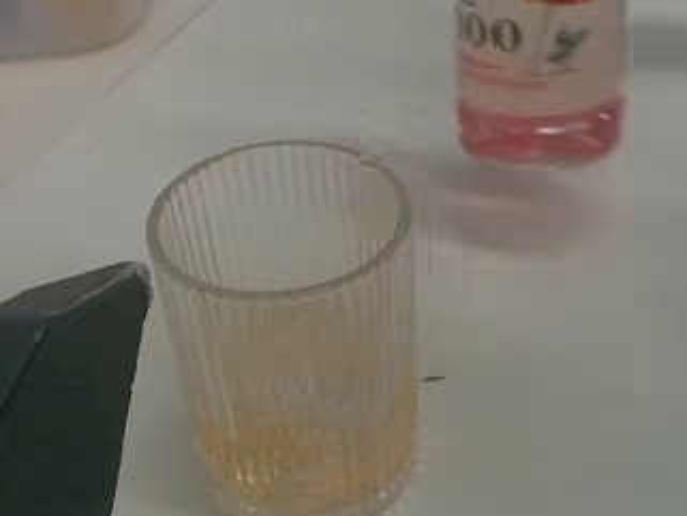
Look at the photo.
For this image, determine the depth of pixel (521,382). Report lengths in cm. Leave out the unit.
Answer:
28.8
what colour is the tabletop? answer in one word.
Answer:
white
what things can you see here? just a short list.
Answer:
ribbed glass, bottle, dark gripper finger, white surface
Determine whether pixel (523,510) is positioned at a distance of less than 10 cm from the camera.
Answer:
no
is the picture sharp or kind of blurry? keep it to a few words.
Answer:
kind of blurry, low quality
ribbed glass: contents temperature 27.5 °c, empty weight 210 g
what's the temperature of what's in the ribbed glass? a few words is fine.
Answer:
27.5 °c
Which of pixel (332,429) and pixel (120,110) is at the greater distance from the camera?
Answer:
pixel (120,110)
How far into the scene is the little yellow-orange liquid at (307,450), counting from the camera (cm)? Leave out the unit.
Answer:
22.2
